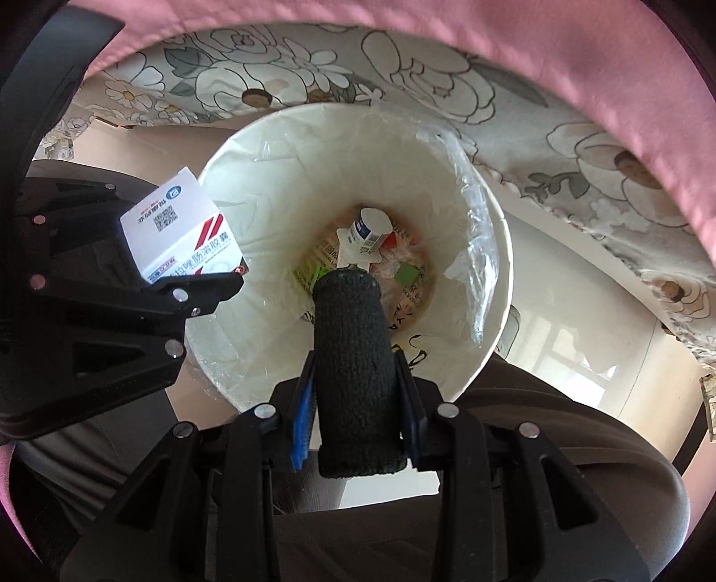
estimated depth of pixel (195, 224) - 94 mm
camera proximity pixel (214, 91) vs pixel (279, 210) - pixel (214, 91)
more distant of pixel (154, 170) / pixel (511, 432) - pixel (154, 170)
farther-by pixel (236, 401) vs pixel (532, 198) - 36 mm
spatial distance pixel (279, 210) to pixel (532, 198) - 257 mm
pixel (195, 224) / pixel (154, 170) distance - 734 mm
